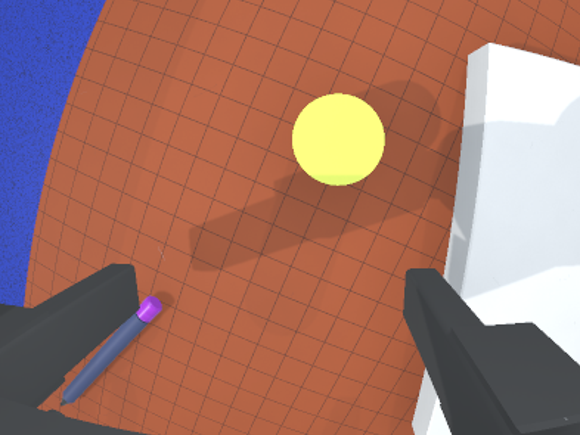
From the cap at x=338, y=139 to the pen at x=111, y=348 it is 153 millimeters.
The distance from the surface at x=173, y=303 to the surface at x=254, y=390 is 61 millimeters.
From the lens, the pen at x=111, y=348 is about 185 millimeters away.
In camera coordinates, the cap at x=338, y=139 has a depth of 137 millimeters.
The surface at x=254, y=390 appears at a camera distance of 193 millimeters.
